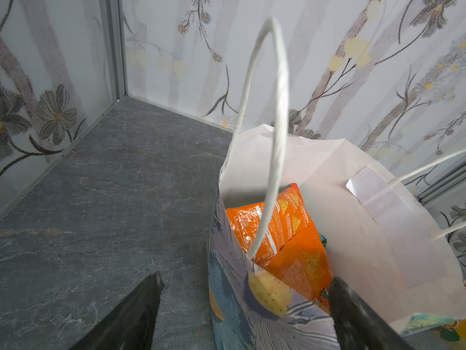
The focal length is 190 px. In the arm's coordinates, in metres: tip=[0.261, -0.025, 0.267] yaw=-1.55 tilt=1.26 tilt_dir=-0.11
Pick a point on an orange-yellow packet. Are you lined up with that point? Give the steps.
Orange-yellow packet: pixel (289, 220)
Where the gripper would land if it went straight down: (175, 344)
Offset right in the image ≈ 0.084 m
Offset up in the image ≈ 0.088 m
Image right, in the arm's axes = (cos(yaw), sin(yaw)) = (cos(-1.55), sin(-1.55)) = (0.021, -1.000)
Image up, in the arm's axes = (-sin(yaw), cos(yaw)) = (1.000, 0.021)
Move = offset right × image right + offset up × image up = 0.084 × (0.021, -1.000) + 0.088 × (1.000, 0.021) = (0.090, -0.082) m
Goal = tip + move = (0.261, -0.025) + (0.090, -0.082) = (0.351, -0.107) m
Length of the move = √(0.090² + (-0.082)²) = 0.122 m
Lined up (within 0.02 m)? 0.122 ≥ 0.02, so no
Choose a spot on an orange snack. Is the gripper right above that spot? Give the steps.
Orange snack: pixel (301, 266)
Where the gripper would land if it went straight down: (175, 344)
Offset right in the image ≈ 0.103 m
Offset up in the image ≈ 0.050 m
Image right, in the arm's axes = (cos(yaw), sin(yaw)) = (cos(-1.55), sin(-1.55)) = (0.021, -1.000)
Image up, in the arm's axes = (-sin(yaw), cos(yaw)) = (1.000, 0.021)
Move = offset right × image right + offset up × image up = 0.103 × (0.021, -1.000) + 0.050 × (1.000, 0.021) = (0.052, -0.102) m
Goal = tip + move = (0.261, -0.025) + (0.052, -0.102) = (0.313, -0.127) m
Length of the move = √(0.052² + (-0.102)²) = 0.114 m
Lined up (within 0.02 m)? 0.114 ≥ 0.02, so no
